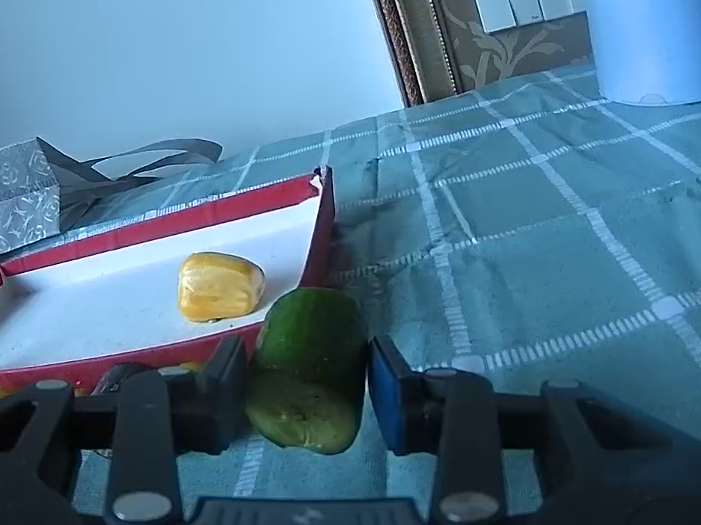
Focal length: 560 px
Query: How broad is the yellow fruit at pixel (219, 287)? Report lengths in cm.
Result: The real-world width of the yellow fruit at pixel (219, 287) is close to 4.9 cm.
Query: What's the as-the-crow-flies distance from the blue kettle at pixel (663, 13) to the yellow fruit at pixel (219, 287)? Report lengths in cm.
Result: distance from the blue kettle at pixel (663, 13) to the yellow fruit at pixel (219, 287) is roughly 41.5 cm
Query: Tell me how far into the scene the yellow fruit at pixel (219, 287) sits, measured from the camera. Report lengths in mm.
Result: The yellow fruit at pixel (219, 287) has a depth from the camera of 306 mm.
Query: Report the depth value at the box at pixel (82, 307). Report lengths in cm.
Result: In this image, the depth of the box at pixel (82, 307) is roughly 38.8 cm.
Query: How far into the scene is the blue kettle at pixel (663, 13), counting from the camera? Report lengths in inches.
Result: The blue kettle at pixel (663, 13) is at a depth of 14.9 in.
